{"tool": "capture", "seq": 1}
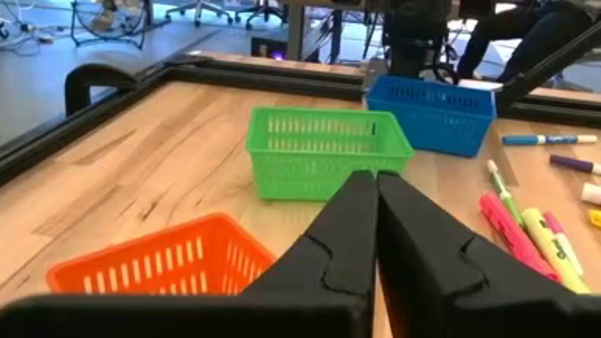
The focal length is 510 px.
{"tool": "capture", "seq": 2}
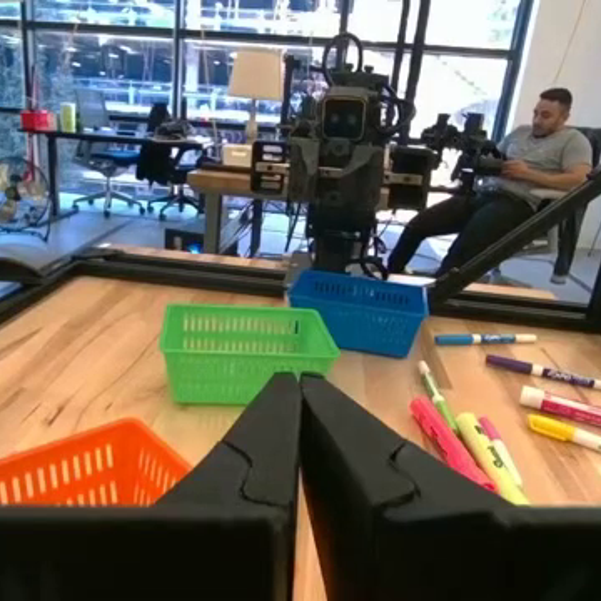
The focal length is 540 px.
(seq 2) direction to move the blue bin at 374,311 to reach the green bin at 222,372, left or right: left
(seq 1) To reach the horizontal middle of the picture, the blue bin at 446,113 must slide left.
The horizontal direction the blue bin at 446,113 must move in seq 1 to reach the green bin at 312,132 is left.
